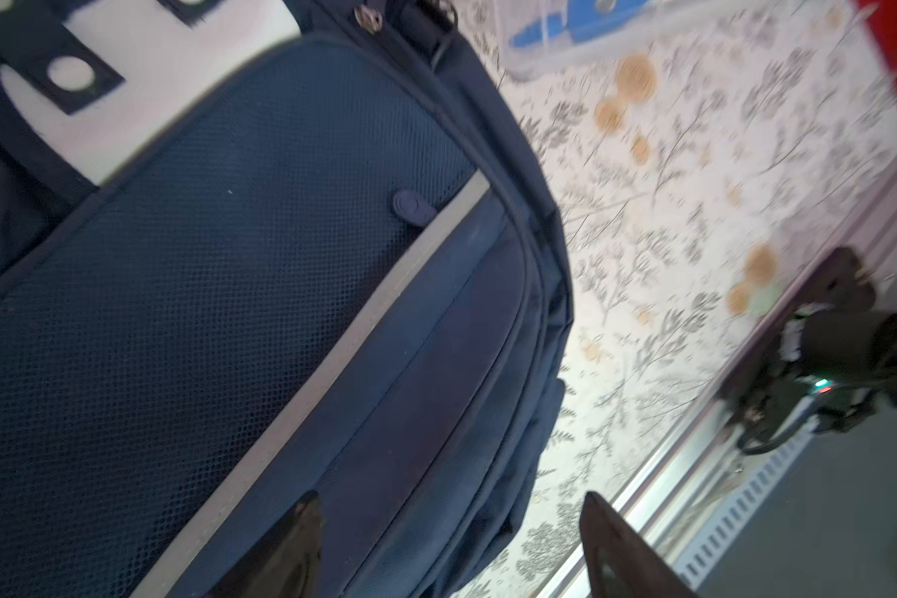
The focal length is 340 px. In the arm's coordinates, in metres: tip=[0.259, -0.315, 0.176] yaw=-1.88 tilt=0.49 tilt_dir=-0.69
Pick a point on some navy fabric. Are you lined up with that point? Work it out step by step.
Navy fabric: pixel (247, 287)
Where the gripper would land: (430, 451)
Offset right in the image ≈ -0.070 m
Offset up in the image ≈ 0.061 m
Image right, in the arm's axes = (cos(yaw), sin(yaw)) = (cos(-1.88), sin(-1.88)) = (-0.304, -0.953)
Image up, in the arm's axes = (-sin(yaw), cos(yaw)) = (0.953, -0.304)
Move = offset right · image right + offset up · image up = -0.070 · (-0.304, -0.953) + 0.061 · (0.953, -0.304) = (0.079, 0.048) m
New position = tip + move = (0.259, -0.315) + (0.079, 0.048) = (0.338, -0.267) m
Distance to move = √(0.079² + 0.048²) = 0.092 m
Lined up (within 0.02 m)? 0.092 ≥ 0.02, so no
